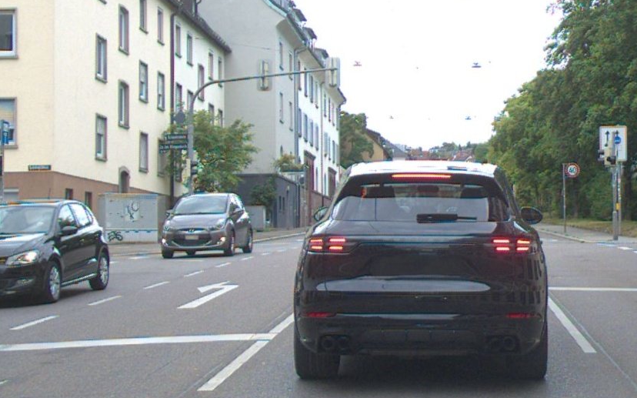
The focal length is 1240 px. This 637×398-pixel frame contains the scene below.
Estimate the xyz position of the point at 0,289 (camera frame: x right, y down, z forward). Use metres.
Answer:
(-4.44, 1.21, 18.36)

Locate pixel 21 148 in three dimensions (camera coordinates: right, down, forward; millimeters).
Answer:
(-9860, -1608, 43403)

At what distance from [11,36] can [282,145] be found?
30607 millimetres

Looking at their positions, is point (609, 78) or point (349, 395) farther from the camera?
point (609, 78)

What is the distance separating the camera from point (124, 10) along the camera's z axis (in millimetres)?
52120

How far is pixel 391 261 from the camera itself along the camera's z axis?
352 inches

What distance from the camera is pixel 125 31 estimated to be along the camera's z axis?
52.8m

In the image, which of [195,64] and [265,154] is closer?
[195,64]

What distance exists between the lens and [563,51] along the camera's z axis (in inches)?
2242

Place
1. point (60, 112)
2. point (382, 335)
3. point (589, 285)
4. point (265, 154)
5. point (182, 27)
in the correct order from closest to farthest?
point (382, 335) < point (589, 285) < point (60, 112) < point (182, 27) < point (265, 154)

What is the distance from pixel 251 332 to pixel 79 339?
1.83 metres

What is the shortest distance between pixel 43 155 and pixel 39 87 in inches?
85.1

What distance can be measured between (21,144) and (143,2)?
14.4 m

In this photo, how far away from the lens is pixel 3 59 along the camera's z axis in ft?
143

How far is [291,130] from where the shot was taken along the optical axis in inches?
3145

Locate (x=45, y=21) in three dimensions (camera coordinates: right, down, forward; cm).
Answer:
(-910, -573, 4354)

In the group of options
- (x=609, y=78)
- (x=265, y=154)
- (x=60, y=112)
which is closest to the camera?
(x=60, y=112)

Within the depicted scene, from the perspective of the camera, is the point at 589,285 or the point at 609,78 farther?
the point at 609,78

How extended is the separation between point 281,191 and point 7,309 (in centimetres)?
5740

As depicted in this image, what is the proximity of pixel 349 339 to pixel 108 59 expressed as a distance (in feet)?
137

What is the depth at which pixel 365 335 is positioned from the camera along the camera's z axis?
29.2ft

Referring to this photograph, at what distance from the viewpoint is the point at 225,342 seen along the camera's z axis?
12444mm

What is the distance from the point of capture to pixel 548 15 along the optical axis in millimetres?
58332
